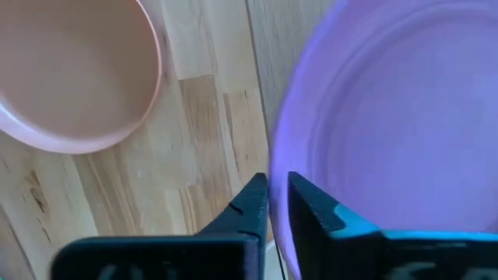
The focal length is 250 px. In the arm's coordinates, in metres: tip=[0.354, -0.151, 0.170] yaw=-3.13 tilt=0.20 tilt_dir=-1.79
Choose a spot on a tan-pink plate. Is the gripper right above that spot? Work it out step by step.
Tan-pink plate: at (80, 54)
Going straight down, the gripper lands at: (255, 130)
Gap right in the image ≈ -0.179 m
Gap up in the image ≈ 0.079 m
Image right, in the arm's axes = (cos(yaw), sin(yaw)) = (cos(-3.13), sin(-3.13)) = (-1.000, -0.012)
Image up, in the arm's axes = (-sin(yaw), cos(yaw)) = (0.012, -1.000)
Move = gap right × image right + gap up × image up = -0.179 × (-1.000, -0.012) + 0.079 × (0.012, -1.000) = (0.180, -0.077) m
Goal = tip + move = (0.354, -0.151) + (0.180, -0.077) = (0.534, -0.228) m
Distance to move = √(0.180² + (-0.077)²) = 0.196 m
Lined up (within 0.02 m)? 0.196 ≥ 0.02, so no
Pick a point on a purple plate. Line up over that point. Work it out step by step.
Purple plate: at (386, 131)
Going straight down, the gripper lands at: (255, 130)
Gap right in the image ≈ 0.062 m
Gap up in the image ≈ 0.019 m
Image right, in the arm's axes = (cos(yaw), sin(yaw)) = (cos(-3.13), sin(-3.13)) = (-1.000, -0.012)
Image up, in the arm's axes = (-sin(yaw), cos(yaw)) = (0.012, -1.000)
Move = gap right × image right + gap up × image up = 0.062 × (-1.000, -0.012) + 0.019 × (0.012, -1.000) = (-0.062, -0.020) m
Goal = tip + move = (0.354, -0.151) + (-0.062, -0.020) = (0.292, -0.171) m
Distance to move = √((-0.062)² + (-0.020)²) = 0.065 m
Lined up to begin with (within 0.02 m)? 0.065 ≥ 0.02, so no
